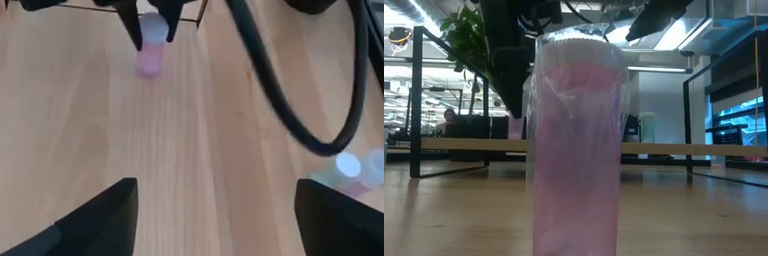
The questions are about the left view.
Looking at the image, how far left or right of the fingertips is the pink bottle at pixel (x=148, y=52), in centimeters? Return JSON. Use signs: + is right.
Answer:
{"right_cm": -4.1}
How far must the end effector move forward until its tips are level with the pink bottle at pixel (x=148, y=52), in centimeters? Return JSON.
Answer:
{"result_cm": 25.0}
